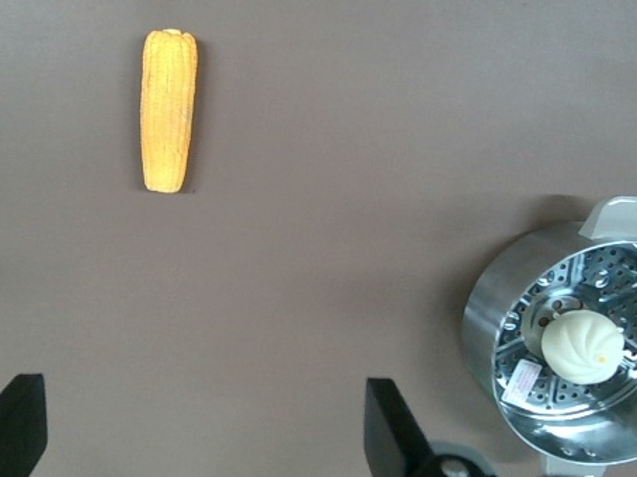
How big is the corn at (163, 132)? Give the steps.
Physical span ~ 15.3 cm
Edges: (159, 191), (172, 30)
Span in pixels = sqrt((172 - 159)**2 + (191 - 30)**2) = 162 px
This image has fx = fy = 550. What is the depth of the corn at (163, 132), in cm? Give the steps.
Distance = focal length * physical span / span in pixels = 550 * 15.3 / 162 = 51.9 cm
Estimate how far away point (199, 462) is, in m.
0.635
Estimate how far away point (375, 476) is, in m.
0.135
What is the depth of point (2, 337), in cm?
59.8
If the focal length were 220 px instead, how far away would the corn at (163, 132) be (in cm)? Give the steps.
Distance = focal length * physical span / span in pixels = 220 * 15.3 / 162 = 20.8 cm
